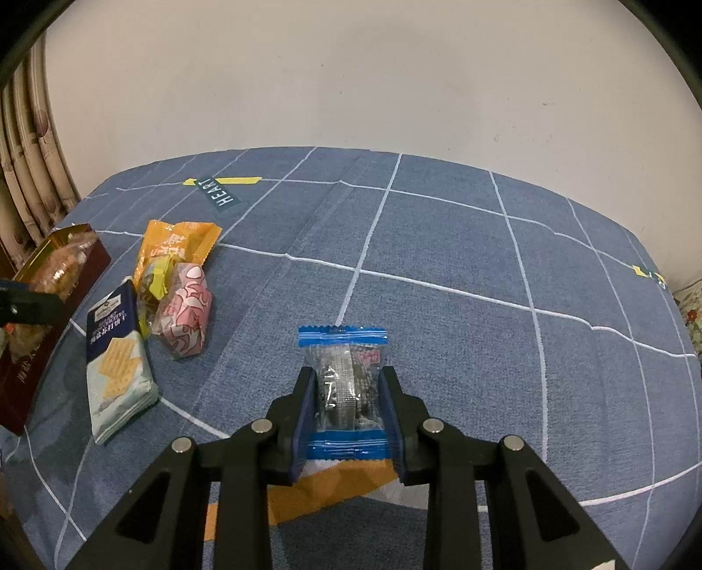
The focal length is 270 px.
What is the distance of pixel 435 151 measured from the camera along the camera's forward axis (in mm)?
312

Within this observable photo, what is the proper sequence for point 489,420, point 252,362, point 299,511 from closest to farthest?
point 299,511
point 489,420
point 252,362

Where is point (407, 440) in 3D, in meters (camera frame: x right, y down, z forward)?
(0.018, 0.041, 0.072)

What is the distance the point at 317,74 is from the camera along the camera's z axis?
0.270 m

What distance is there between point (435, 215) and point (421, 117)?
17.6 centimetres

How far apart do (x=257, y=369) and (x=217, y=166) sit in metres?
0.356

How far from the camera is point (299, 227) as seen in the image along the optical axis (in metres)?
0.216

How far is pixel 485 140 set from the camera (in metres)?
0.275

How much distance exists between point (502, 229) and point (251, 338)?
0.226 meters

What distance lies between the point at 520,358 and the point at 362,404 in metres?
0.098

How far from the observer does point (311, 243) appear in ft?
0.656

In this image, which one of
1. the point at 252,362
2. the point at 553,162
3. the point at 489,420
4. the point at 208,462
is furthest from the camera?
the point at 553,162

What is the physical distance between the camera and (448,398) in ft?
0.394

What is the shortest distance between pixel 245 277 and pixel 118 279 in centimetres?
14.6

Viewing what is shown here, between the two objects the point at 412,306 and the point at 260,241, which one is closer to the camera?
the point at 412,306

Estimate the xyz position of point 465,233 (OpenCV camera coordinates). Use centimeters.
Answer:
(10.1, -5.9, 20.7)

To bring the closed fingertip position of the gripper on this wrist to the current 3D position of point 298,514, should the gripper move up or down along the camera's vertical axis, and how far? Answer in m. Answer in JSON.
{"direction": "down", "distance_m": 0.052}

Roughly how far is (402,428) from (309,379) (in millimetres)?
42

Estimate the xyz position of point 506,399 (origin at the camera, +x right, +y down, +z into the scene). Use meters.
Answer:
(0.084, 0.050, 0.116)

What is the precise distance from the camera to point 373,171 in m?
0.288

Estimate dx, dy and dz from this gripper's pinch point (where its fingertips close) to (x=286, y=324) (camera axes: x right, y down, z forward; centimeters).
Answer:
(-3.5, -2.4, 2.3)

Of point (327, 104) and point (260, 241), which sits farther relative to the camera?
point (327, 104)

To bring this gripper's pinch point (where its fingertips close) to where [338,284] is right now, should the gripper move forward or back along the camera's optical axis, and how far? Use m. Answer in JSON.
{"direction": "forward", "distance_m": 0.042}

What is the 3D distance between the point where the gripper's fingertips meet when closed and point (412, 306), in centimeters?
5.9

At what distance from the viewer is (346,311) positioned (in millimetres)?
157

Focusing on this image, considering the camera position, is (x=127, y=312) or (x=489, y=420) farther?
(x=127, y=312)

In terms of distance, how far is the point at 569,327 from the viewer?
0.140 m
